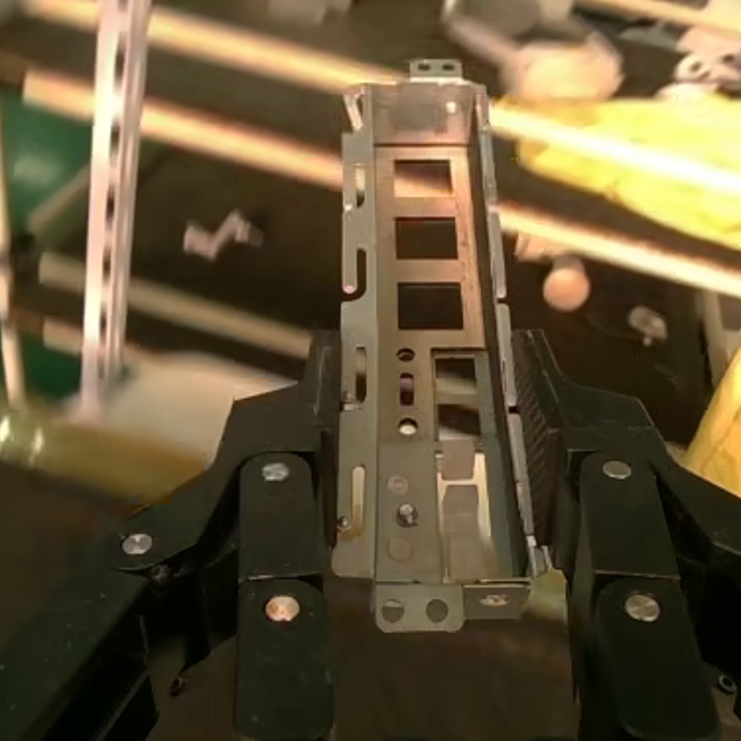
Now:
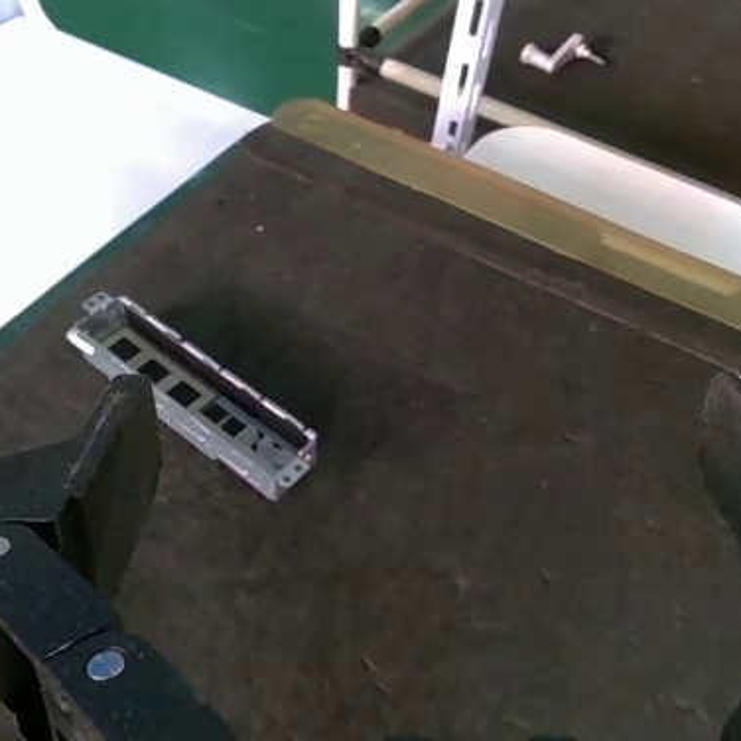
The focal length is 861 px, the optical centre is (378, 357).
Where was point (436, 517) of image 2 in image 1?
out of view
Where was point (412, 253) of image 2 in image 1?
[58, 542]
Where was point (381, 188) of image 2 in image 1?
[18, 470]
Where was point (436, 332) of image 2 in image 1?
hidden
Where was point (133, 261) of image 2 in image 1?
out of view
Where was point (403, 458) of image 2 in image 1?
out of view
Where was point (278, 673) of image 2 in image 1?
out of view
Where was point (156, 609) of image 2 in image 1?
out of view
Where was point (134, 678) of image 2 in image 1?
on the gripper
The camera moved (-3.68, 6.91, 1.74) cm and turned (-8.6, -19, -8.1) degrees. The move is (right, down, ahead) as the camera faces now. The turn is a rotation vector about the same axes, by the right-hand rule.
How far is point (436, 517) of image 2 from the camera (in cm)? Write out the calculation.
In image 1: out of view, so can't triangulate
Depth by eye ~ 36.0 cm
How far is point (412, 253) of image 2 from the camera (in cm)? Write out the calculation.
In image 1: (58, 542)
Lens distortion: small
Without the rotation = (58, 542) rotated by (8.6, 19, 8.1) degrees = (348, 378)
Parallax in y = 378 - 253 = 125 px
Pixels from centre = 378 - 357 = 21 px
Depth = (focal length * move down - pixels from centre * move ahead) / parallax = (861 * 6.91 - 21 * 1.74) / 125 = (5949.51 - 36.54) / 125 = 5912.97 / 125 = 47.3 cm
